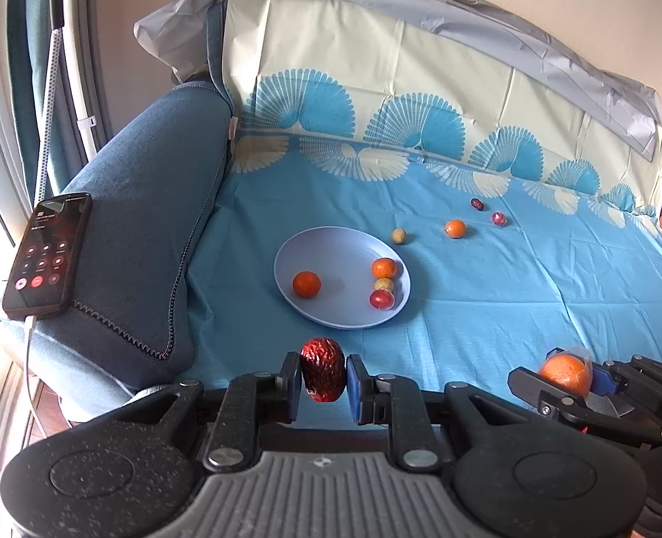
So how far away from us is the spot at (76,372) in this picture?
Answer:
approximately 229 mm
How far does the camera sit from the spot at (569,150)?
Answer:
approximately 779 mm
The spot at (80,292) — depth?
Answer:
approximately 230 mm
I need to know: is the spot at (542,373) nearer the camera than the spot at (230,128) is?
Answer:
yes
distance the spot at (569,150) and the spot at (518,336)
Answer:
approximately 727 mm
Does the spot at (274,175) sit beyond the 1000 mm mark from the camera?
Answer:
no
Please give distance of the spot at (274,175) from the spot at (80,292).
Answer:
approximately 506 mm
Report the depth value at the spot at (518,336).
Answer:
approximately 454 mm
